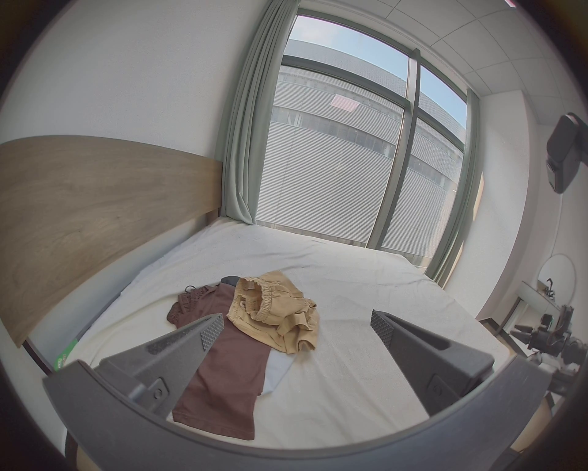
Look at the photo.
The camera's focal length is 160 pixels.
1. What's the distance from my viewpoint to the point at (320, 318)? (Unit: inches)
21.3
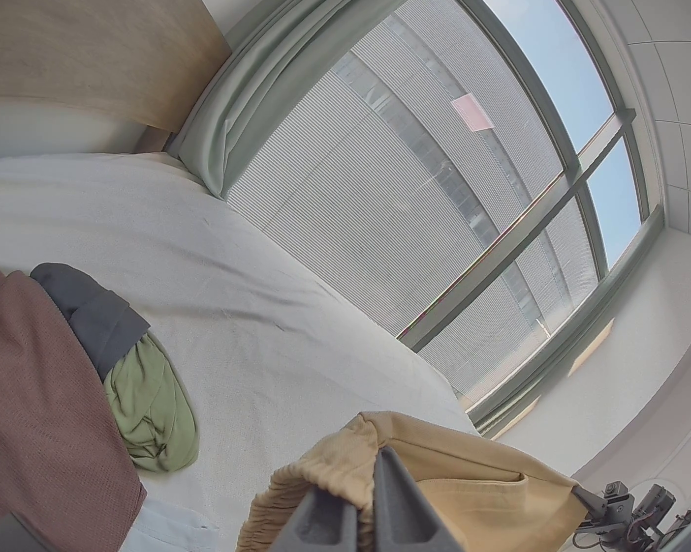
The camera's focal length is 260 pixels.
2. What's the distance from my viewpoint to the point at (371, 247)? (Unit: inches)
52.9
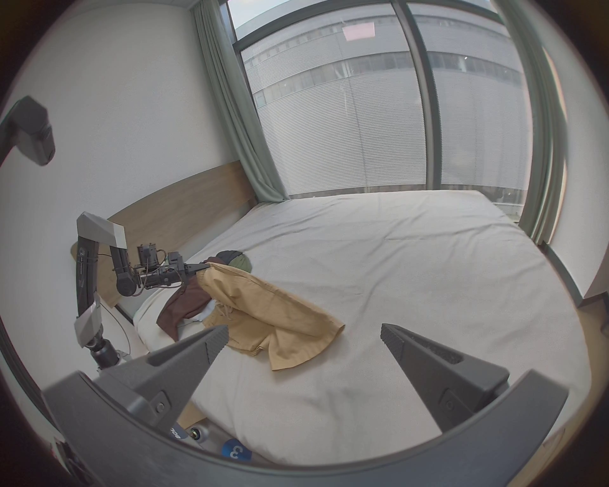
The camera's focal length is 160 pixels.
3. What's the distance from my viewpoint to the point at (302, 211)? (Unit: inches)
46.0
